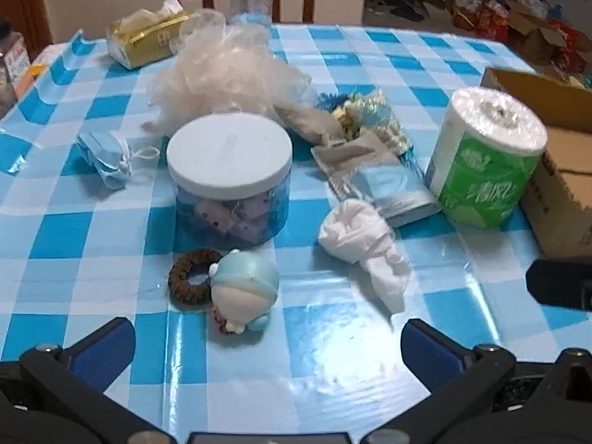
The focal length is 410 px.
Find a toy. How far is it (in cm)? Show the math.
Location: (244, 281)
Opposite edges: (241, 251), (250, 329)
Size in pixels = √((250 - 241)² + (329 - 251)²) = 79 px
True size ≈ 5.5 cm
Distance from the camera = focal length × true size / size in pixels = 410 × 5.5 / 79 = 28.5 cm
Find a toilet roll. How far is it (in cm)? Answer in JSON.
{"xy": [490, 145], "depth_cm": 29.5}
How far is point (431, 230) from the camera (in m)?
0.355
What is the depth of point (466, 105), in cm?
32.3
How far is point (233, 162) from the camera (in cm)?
30.5
